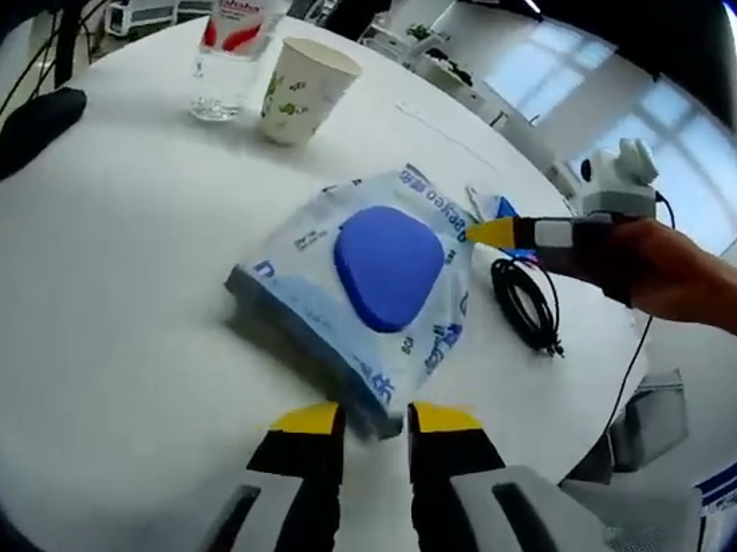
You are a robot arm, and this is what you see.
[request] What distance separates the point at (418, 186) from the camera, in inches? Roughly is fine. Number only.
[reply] 10
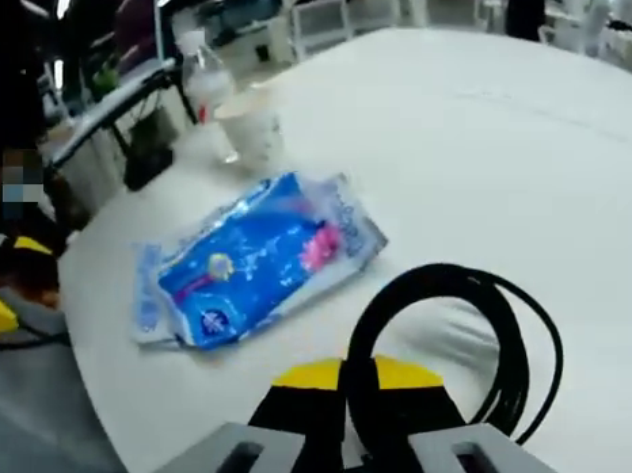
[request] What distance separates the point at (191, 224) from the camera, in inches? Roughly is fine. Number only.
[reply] 11
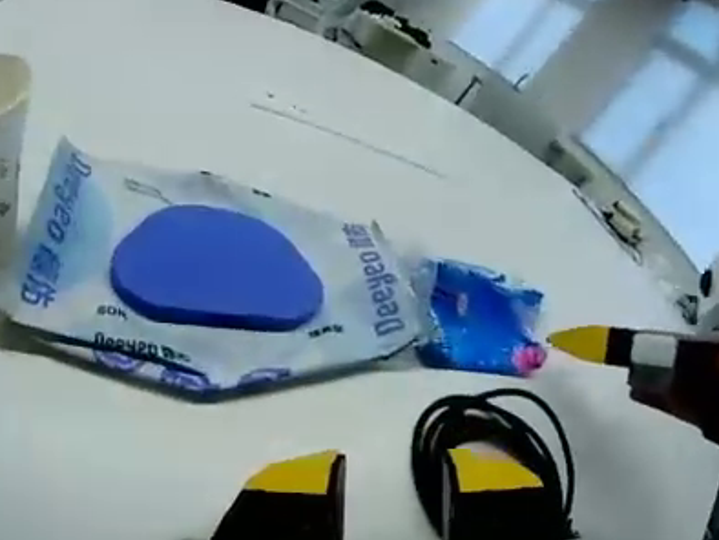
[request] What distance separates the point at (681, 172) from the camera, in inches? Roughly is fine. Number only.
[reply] 69
